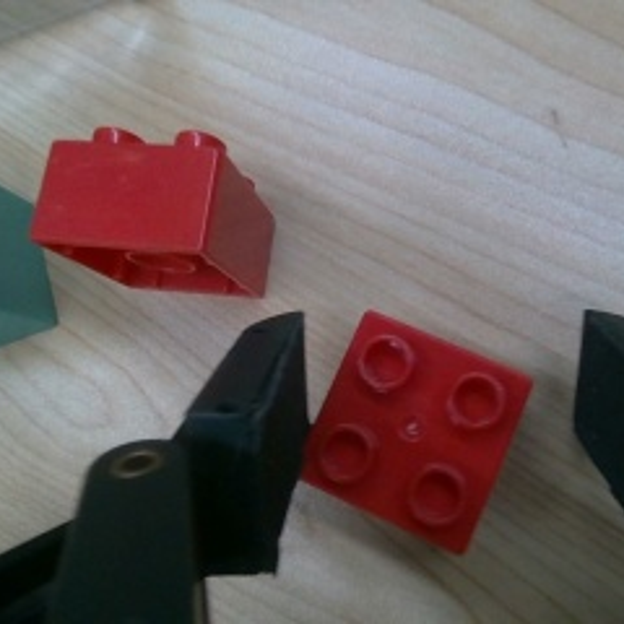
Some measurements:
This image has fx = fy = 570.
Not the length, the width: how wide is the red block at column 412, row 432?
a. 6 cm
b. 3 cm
b. 3 cm
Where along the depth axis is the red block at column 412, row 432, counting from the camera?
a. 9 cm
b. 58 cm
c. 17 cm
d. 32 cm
a. 9 cm
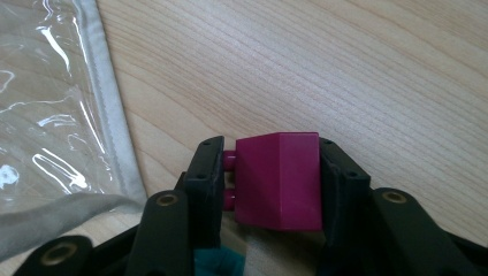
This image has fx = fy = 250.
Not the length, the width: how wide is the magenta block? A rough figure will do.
3 cm
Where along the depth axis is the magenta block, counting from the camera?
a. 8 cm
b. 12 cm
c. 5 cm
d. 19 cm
a. 8 cm
